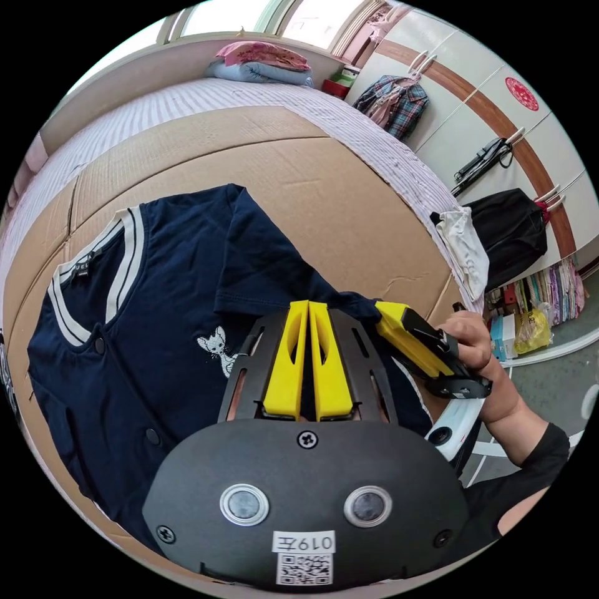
> Checking: how far is pixel (345, 412) from my camera right now? Reply in plain English.
Somewhere near 6.1 centimetres.
> What's the z-distance of pixel (205, 360) from the camera? Reply in plain English.
The depth is 18.0 centimetres.
> Check if pixel (339, 249) is closer to camera than pixel (149, 296). Write 1 for yes and 0 for no.
0
> Range to pixel (253, 403)? Reply in plain English.
The camera is 6.2 centimetres from pixel (253, 403).
> If you measured straight from pixel (345, 412) to pixel (205, 360) with a ruler, what would you get? Reply in plain English.
Estimated: 17.7 centimetres.
> What distance separates pixel (339, 249) from pixel (253, 403)? Reply in plain English.
My estimate is 27.9 centimetres.
